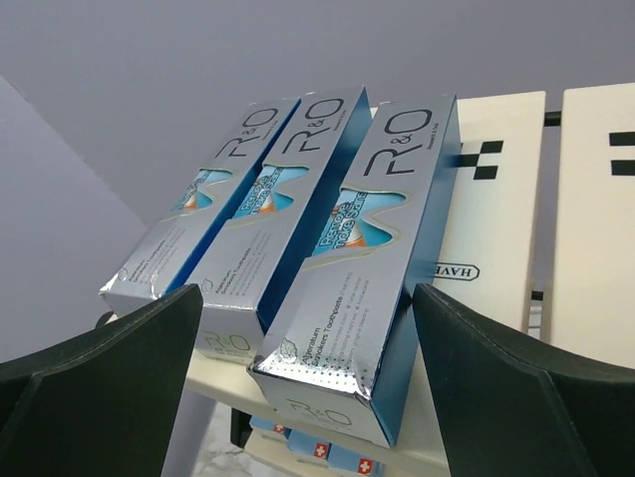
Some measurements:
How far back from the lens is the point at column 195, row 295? It's 0.148 m away.
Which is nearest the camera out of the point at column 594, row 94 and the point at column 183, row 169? Closer: the point at column 594, row 94
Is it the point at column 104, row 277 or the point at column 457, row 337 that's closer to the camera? The point at column 457, row 337, by the look of it.
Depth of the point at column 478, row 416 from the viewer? The depth is 0.084 m.
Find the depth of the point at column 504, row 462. Its depth is about 0.073 m.
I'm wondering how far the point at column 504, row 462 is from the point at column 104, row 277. About 0.582 m apart.
